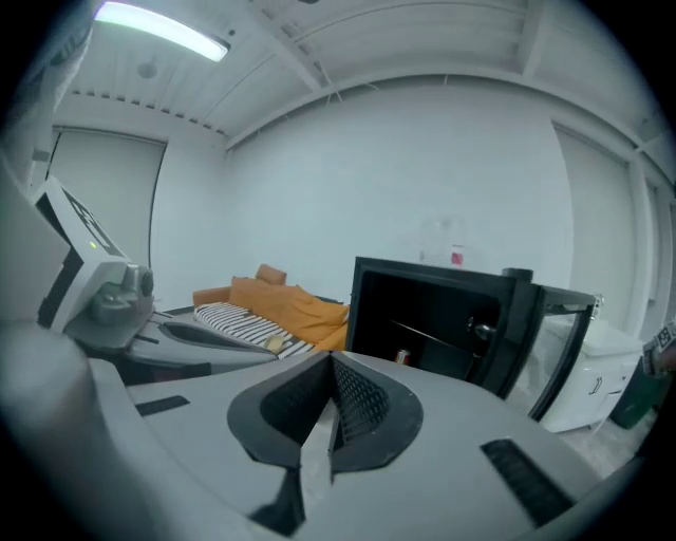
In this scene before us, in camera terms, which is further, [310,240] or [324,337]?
[310,240]

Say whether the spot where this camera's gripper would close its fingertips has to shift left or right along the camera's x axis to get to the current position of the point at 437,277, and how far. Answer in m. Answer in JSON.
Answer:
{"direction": "right", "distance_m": 0.205}

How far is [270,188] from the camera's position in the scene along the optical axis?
1.605 meters

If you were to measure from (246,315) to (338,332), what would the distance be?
0.963 meters

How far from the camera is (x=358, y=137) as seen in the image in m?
1.137

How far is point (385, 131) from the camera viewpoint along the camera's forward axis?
1033mm

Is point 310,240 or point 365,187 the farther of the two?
point 310,240

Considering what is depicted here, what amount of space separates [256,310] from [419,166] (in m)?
1.885

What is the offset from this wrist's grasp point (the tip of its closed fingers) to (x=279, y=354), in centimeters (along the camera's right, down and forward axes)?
(-35.7, 49.6, 82.8)

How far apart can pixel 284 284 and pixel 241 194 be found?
1.408m

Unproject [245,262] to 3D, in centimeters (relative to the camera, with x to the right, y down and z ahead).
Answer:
(-113.3, -9.4, 185.4)

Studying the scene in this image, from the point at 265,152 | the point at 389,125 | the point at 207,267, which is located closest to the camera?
the point at 389,125

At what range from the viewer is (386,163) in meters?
1.064

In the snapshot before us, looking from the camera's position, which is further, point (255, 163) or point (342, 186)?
point (255, 163)

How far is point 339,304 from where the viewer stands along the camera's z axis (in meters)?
1.222

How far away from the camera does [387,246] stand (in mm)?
1112

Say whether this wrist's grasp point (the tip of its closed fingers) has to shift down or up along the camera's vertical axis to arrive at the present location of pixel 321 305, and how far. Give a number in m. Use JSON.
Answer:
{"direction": "down", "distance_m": 0.224}

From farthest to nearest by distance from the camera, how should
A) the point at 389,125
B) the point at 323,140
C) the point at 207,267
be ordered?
the point at 207,267
the point at 323,140
the point at 389,125

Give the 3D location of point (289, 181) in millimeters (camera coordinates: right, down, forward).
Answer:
(-468, -913, 1483)

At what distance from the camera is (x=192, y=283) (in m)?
1.802

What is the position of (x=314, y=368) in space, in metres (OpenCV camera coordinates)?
(-0.013, 0.062, 0.090)

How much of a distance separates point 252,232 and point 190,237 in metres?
1.020

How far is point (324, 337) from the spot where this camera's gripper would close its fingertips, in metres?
1.065

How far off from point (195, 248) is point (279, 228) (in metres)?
1.412

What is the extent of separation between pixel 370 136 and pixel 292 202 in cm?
93.2

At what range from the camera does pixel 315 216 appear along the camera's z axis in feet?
4.493

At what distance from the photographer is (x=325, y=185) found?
1.306 meters
